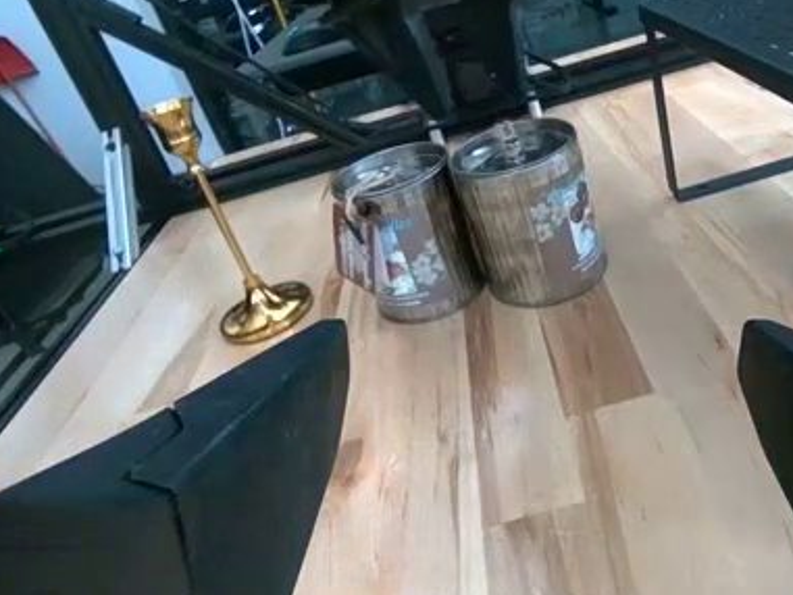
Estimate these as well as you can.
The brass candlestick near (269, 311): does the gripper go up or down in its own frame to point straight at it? down
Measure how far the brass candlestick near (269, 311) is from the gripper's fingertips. 397 mm
